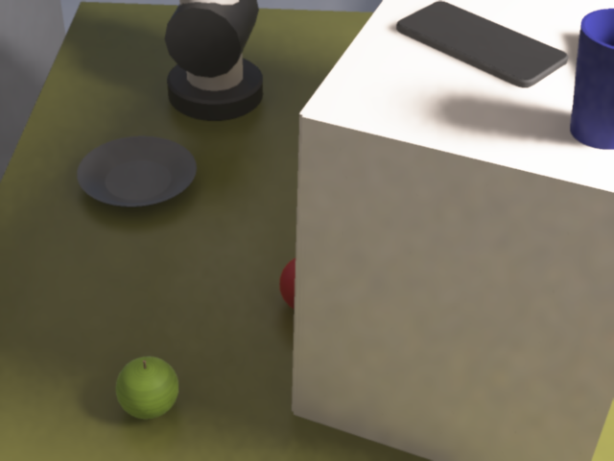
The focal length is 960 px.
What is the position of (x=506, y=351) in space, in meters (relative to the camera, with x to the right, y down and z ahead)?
(0.168, 0.102, 0.815)

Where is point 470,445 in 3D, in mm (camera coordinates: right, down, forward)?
(154, 201, 905)

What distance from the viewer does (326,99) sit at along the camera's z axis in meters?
0.77

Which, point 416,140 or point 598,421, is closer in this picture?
point 416,140

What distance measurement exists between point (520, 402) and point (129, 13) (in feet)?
3.45

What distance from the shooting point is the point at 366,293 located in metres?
0.84

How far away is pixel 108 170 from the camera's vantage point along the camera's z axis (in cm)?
127.7

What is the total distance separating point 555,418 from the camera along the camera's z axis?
2.760 ft

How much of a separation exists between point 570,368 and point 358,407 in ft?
0.73

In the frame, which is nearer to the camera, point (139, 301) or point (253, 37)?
point (139, 301)

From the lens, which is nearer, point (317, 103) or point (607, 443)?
point (317, 103)

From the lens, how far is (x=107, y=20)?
1602mm

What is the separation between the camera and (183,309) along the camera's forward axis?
108.8 cm

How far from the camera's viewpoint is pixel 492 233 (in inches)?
29.39

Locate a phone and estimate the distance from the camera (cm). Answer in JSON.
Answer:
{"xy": [483, 43], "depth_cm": 82.8}

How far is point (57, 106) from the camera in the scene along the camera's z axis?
4.595ft

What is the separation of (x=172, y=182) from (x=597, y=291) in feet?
2.17

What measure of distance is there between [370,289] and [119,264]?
41.7 centimetres

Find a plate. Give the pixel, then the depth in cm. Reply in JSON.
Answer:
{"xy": [136, 171], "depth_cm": 127.8}
